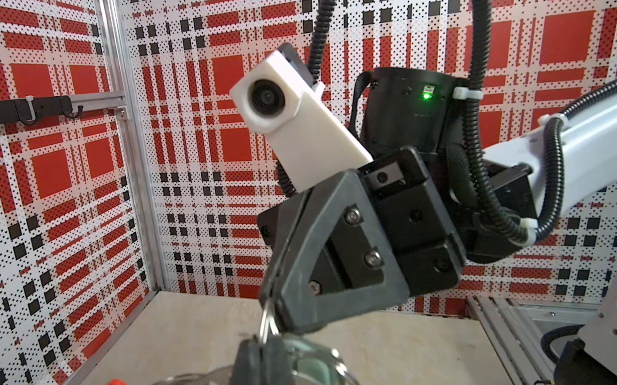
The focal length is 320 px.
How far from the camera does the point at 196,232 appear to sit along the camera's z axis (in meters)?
0.77

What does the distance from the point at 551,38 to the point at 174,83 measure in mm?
698

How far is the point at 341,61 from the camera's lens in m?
0.62

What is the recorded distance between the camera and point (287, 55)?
16.6cm

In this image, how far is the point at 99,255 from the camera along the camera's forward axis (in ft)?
2.08

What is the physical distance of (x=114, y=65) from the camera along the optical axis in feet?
2.07

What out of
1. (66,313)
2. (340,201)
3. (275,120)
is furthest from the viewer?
(66,313)

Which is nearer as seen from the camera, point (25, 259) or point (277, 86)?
point (277, 86)

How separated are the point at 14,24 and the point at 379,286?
63.0 cm

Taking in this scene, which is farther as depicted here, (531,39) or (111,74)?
(111,74)

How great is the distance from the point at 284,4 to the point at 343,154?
1.719 feet

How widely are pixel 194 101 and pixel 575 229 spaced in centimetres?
78.7

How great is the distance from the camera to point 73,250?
569 millimetres

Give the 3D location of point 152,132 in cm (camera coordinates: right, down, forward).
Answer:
(-37.0, -13.2, 69.8)

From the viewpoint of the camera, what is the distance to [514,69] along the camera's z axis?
603mm

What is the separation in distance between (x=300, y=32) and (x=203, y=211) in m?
0.44

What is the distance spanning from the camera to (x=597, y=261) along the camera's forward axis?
2.295 ft

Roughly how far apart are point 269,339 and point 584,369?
453mm

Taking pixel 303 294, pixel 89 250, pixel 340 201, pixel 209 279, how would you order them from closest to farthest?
pixel 303 294, pixel 340 201, pixel 89 250, pixel 209 279

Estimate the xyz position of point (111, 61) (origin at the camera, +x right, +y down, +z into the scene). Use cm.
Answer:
(-43.3, -26.9, 62.7)

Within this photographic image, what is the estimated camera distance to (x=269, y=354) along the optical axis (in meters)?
0.08

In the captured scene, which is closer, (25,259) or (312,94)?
(312,94)

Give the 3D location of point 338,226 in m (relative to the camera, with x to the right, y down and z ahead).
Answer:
(0.014, 0.015, 0.162)
